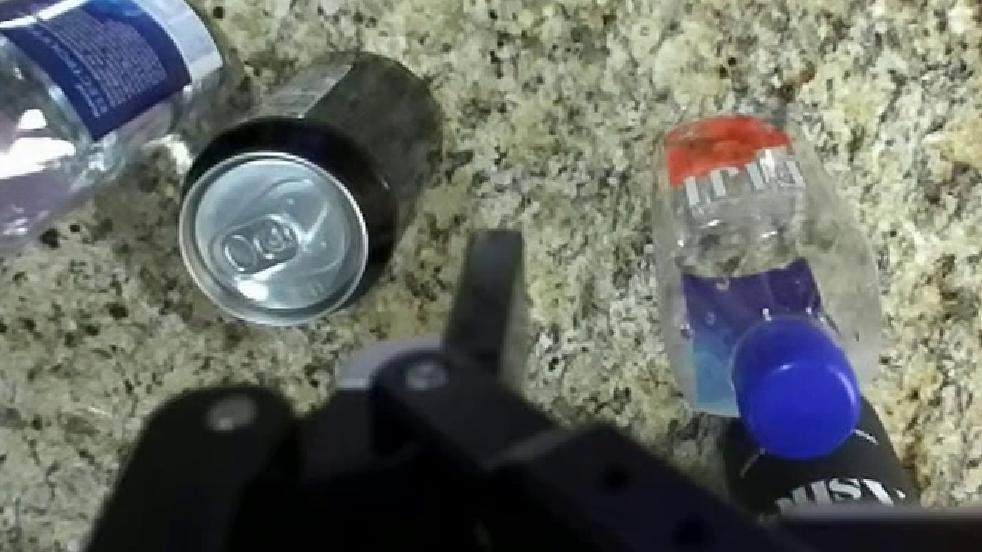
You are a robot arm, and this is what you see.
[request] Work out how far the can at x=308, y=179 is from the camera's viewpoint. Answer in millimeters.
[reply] Roughly 312 millimeters.
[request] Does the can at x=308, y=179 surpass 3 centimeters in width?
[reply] Yes.
